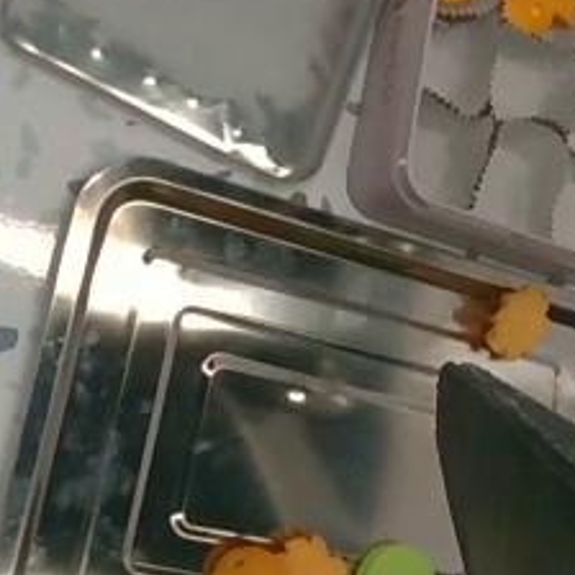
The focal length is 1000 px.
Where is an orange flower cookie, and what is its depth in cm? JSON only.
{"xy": [517, 329], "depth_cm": 55.5}
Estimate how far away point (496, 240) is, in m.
0.529
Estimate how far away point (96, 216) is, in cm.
48.1
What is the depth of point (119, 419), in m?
0.479
